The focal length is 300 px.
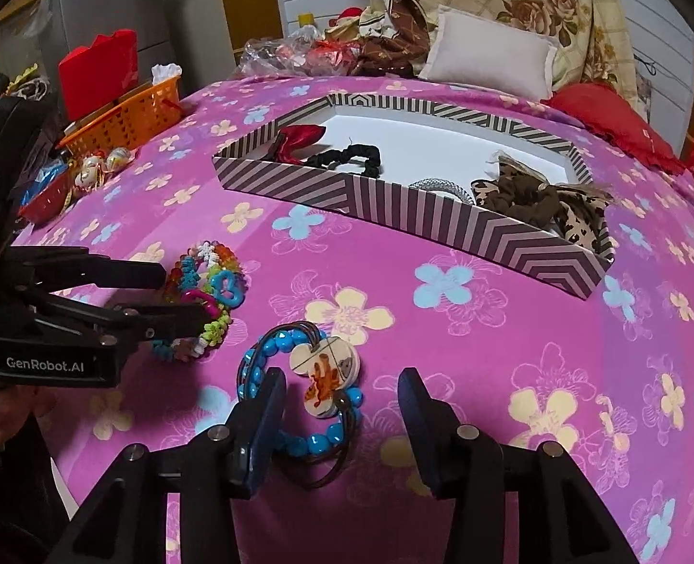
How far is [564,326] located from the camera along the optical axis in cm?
14.1

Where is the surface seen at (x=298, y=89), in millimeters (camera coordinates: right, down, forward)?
(-99, -415, 536)

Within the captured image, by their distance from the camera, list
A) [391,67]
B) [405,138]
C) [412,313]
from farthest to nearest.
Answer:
[391,67] → [405,138] → [412,313]

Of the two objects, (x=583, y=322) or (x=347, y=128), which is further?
(x=347, y=128)

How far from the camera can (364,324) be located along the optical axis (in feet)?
0.508

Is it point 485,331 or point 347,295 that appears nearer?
point 485,331

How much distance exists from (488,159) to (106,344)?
0.345 metres

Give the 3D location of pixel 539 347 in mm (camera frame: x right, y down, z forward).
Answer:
(106, 34, 135)

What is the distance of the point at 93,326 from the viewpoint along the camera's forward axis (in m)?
0.088

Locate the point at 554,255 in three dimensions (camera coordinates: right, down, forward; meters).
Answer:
(0.123, -0.018, 0.145)

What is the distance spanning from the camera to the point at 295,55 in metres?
0.790

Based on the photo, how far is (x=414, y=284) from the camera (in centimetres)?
17.1

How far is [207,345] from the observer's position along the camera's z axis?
151mm

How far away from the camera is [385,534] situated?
0.281ft

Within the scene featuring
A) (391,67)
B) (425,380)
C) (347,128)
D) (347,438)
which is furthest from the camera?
(391,67)

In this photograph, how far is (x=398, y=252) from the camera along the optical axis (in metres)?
0.189

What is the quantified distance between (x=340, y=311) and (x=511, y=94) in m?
0.870

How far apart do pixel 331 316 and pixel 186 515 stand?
126 mm

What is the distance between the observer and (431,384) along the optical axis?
0.129 m

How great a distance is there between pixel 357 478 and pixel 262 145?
31.4 centimetres

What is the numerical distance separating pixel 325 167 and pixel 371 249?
11.3 cm

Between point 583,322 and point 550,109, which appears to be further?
point 550,109

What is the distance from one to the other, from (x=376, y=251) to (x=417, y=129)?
23.1cm
